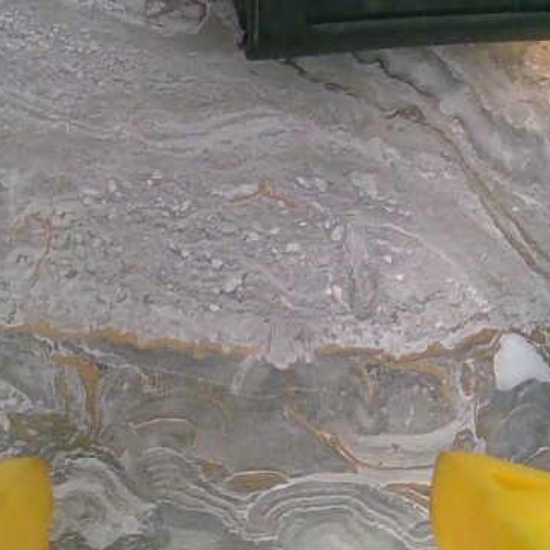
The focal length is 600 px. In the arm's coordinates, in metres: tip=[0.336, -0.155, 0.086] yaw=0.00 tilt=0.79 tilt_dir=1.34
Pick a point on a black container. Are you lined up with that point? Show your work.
Black container: at (310, 0)
Spot straight below the gripper: (177, 476)
Error right in the image: about 0.027 m
Error up in the image: about 0.124 m
Image right, in the arm's axes = (cos(yaw), sin(yaw)) = (cos(0.00), sin(0.00)) = (1.000, 0.000)
Image up, in the arm's axes = (-sin(yaw), cos(yaw)) = (0.000, 1.000)
Move = error right * image right + error up * image up = 0.027 * (1.000, 0.000) + 0.124 * (0.000, 1.000) = (0.027, 0.124) m
New position = tip + move = (0.336, -0.155) + (0.027, 0.124) = (0.363, -0.031) m
Length of the move = sqrt(0.027^2 + 0.124^2) = 0.127 m
Lined up (within 0.02 m)? 0.127 >= 0.02, so no
